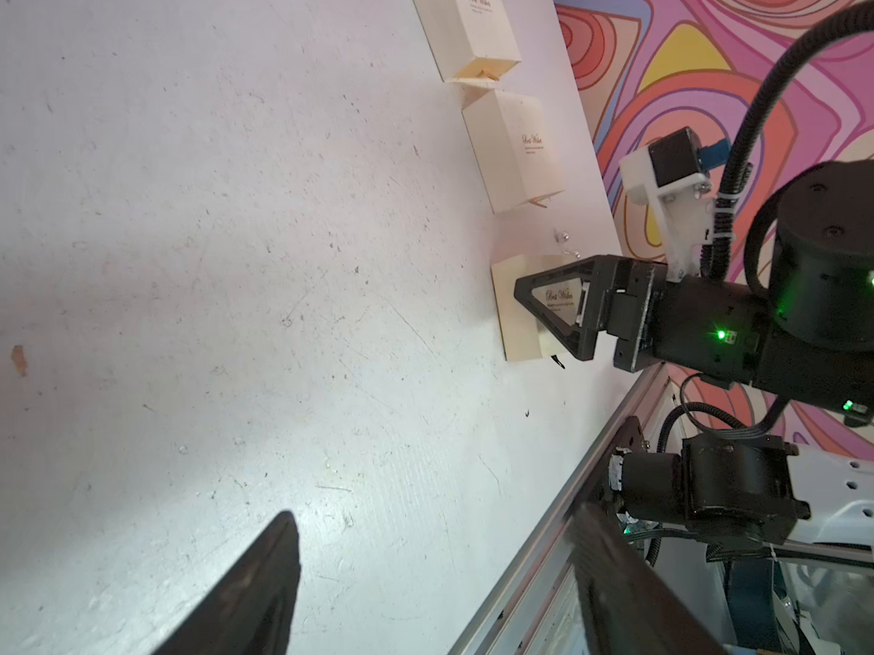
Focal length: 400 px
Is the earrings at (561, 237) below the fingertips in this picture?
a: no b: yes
a
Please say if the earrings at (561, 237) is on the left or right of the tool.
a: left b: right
b
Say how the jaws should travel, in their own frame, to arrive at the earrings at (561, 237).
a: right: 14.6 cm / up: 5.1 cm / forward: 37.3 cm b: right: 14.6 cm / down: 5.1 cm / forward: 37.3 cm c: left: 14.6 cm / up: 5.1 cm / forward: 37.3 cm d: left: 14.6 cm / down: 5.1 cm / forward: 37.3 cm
b
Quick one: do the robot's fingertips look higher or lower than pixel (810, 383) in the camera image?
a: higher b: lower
b
